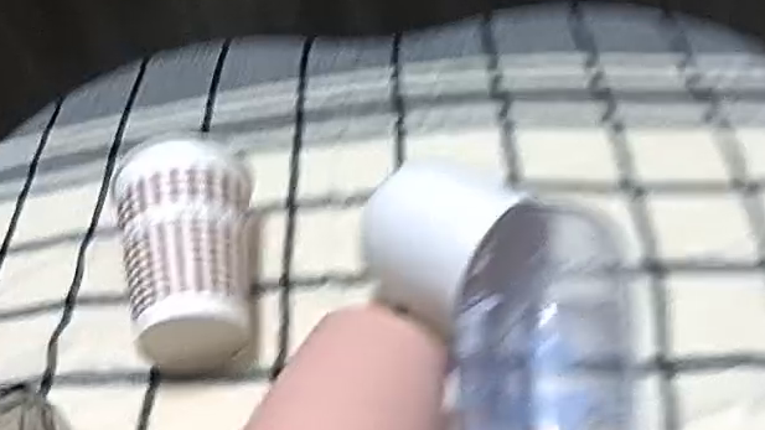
If the white cup at (x=427, y=224) and the dotted paper cup at (x=179, y=191) got mixed up and traded places, where would the white cup at (x=427, y=224) sit relative to the dotted paper cup at (x=179, y=191) afterward, left or right?
Left.

If the white cup at (x=427, y=224) stays put and the dotted paper cup at (x=179, y=191) is nudged so they separate, which way is the dotted paper cup at (x=179, y=191) nudged, right or left, as the camera sees it?
Left.

